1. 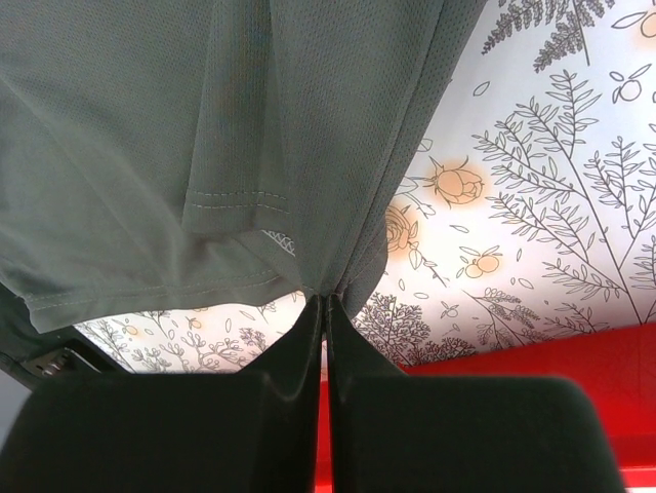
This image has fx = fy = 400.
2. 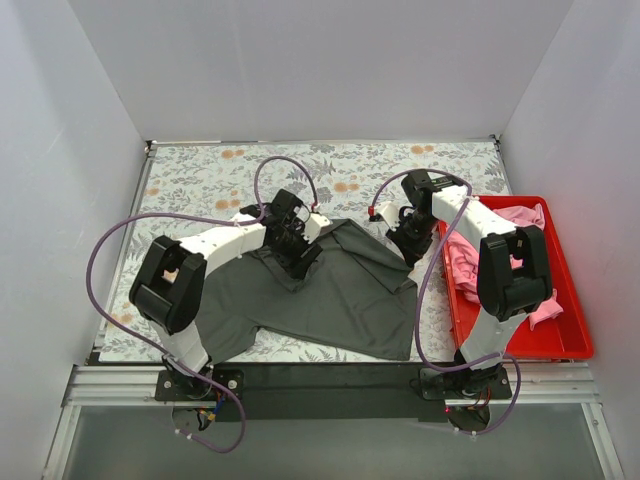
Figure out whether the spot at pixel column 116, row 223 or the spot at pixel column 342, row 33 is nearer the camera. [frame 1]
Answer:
spot at pixel column 342, row 33
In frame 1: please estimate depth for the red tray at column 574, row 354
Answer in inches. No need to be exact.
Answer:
8
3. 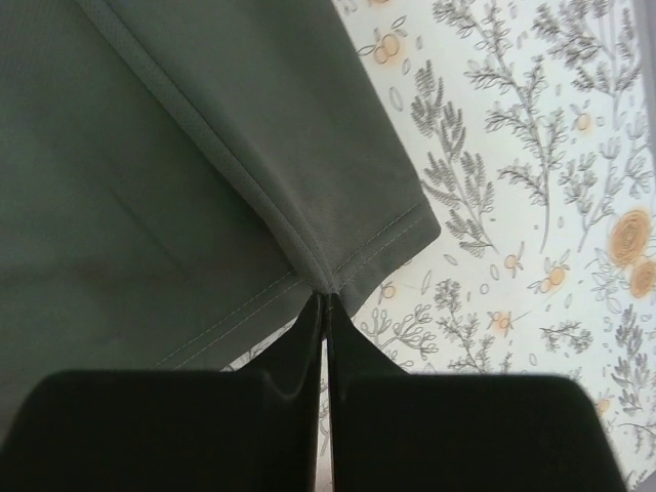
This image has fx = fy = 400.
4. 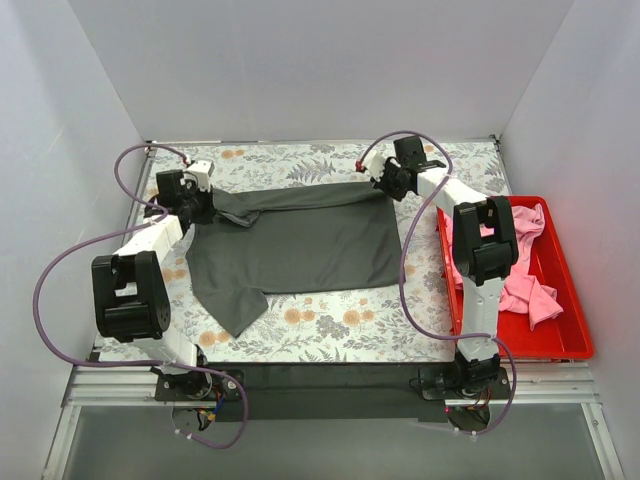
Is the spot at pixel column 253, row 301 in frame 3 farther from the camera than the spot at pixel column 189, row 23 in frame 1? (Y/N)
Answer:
Y
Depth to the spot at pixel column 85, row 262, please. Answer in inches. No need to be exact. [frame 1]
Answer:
9
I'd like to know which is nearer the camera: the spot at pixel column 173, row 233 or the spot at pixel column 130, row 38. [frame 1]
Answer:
spot at pixel column 130, row 38
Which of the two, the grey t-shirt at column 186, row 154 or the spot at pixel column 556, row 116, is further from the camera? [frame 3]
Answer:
spot at pixel column 556, row 116
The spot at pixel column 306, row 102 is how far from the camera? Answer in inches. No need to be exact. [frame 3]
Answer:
6
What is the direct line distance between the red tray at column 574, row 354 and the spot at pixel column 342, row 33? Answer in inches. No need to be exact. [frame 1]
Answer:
7
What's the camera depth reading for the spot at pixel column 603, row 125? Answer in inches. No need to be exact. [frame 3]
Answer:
9
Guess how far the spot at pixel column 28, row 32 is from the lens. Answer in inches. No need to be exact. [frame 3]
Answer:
5
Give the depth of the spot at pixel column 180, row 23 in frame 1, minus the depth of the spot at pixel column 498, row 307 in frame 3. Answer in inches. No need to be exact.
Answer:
-4
